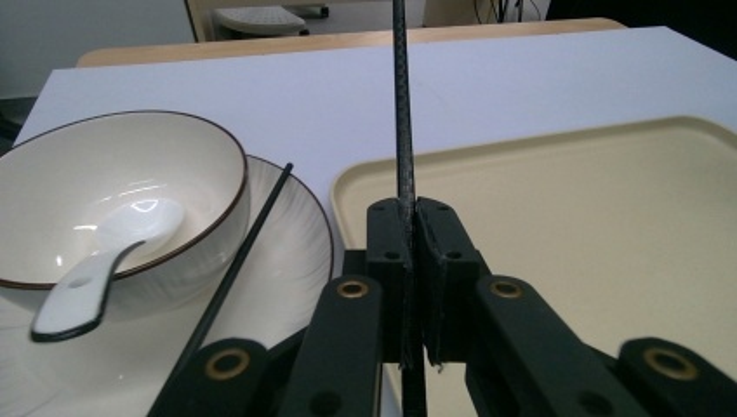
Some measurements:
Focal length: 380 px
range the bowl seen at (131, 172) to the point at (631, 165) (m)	0.37
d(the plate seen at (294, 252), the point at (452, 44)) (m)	0.37
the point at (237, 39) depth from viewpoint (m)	1.81
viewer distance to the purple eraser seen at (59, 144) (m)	Not in this picture.
